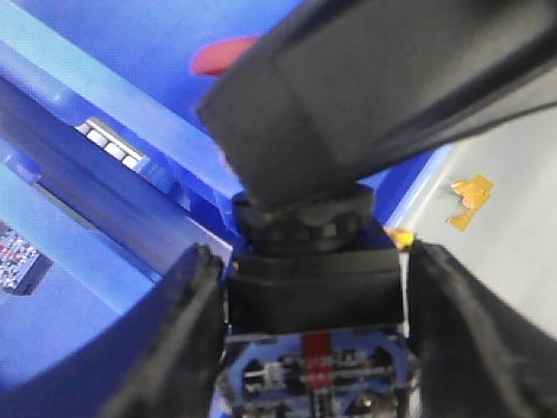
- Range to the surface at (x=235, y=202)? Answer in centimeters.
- About 11.1 cm
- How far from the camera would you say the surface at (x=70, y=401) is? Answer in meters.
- About 0.069 m
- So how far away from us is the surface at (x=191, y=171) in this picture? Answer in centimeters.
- About 21.5 cm
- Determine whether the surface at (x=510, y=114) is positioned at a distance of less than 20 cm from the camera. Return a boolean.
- True
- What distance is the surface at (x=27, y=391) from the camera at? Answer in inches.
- About 2.9 in
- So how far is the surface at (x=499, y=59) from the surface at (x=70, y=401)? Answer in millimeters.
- About 68 mm
